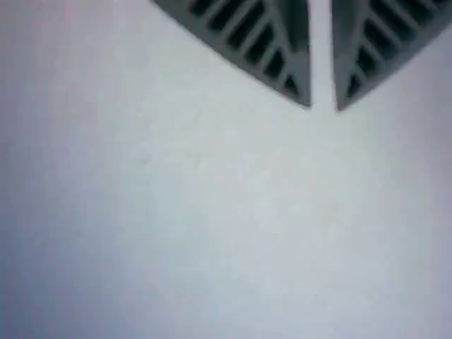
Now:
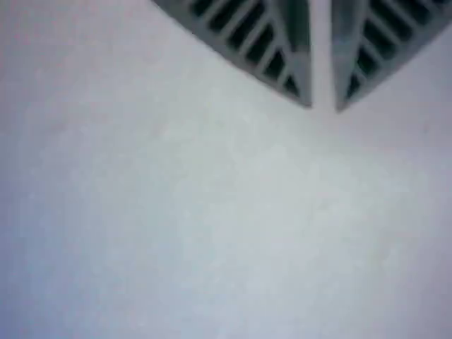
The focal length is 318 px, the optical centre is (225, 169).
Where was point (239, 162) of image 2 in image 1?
[246, 163]
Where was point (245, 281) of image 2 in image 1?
[250, 234]
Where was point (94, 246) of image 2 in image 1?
[156, 214]
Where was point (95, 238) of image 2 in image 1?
[157, 209]
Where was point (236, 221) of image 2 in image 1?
[245, 198]
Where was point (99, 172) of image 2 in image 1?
[158, 169]
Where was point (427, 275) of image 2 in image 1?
[359, 229]
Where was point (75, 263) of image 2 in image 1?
[145, 224]
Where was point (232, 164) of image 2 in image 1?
[242, 164]
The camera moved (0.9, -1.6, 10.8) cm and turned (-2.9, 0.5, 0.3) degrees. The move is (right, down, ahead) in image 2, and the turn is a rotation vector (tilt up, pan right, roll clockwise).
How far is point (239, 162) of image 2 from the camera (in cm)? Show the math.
In image 1: (246, 163)
Lens distortion: small
Corrected for the turn = (246, 163) rotated by (2.9, -0.5, -0.3) degrees = (243, 147)
Shift in y = 147 - 162 = -15 px
Pixels from centre = 147 - 169 = -22 px
Depth = (focal length × move down - pixels from centre × move ahead) / shift = (318 × (-1.6) - (-22) × 10.8) / (-15) = (-508.8 - (-237.6)) / (-15) = -271.2 / (-15) = 18.1 cm
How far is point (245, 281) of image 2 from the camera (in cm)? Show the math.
In image 1: (250, 234)
Lens distortion: small
Corrected for the turn = (250, 234) rotated by (2.9, -0.5, -0.3) degrees = (247, 217)
Shift in y = 217 - 281 = -64 px
Pixels from centre = 217 - 169 = 48 px
Depth = (focal length × move down - pixels from centre × move ahead) / shift = (318 × (-1.6) - 48 × 10.8) / (-64) = (-508.8 - 518.4) / (-64) = -1027.2 / (-64) = 16.1 cm
